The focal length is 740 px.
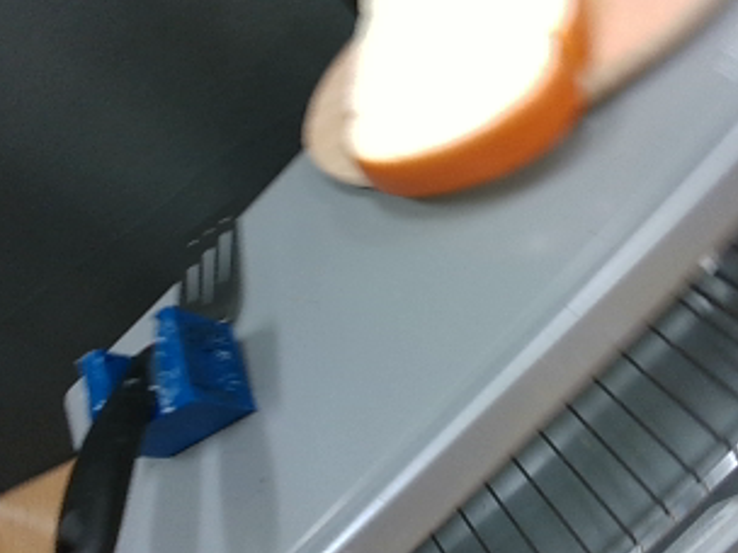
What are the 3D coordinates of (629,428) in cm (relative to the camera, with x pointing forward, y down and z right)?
(38.6, 7.9, 13.6)

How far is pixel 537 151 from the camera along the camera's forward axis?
0.847 ft

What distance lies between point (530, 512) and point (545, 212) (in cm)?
19.2

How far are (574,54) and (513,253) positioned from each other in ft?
0.24

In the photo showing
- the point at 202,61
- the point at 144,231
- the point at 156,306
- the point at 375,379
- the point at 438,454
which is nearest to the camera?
the point at 438,454

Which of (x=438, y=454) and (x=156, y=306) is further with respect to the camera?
(x=156, y=306)

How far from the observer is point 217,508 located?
29.1 cm

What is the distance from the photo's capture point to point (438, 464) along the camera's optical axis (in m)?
0.25

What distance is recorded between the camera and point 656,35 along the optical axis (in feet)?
0.85

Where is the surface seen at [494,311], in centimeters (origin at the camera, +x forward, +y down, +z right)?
(26.0, 1.2, 4.4)

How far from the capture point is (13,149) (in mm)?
507

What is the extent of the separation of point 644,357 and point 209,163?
0.32 meters

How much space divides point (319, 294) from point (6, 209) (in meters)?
0.33

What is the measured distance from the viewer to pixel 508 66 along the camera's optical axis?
260 mm

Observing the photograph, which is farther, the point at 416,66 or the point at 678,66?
the point at 416,66

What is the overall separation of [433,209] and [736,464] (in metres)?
0.18

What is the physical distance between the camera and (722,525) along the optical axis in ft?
1.09

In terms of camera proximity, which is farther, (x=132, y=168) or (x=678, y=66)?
(x=132, y=168)

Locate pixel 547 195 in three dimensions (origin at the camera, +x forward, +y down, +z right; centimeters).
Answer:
(27.1, -3.0, 6.5)

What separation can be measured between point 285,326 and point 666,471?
0.20m

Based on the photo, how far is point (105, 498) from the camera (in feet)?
0.78

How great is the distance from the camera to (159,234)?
1.895 feet

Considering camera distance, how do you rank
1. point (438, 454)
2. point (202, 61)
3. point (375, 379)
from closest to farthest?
point (438, 454), point (375, 379), point (202, 61)
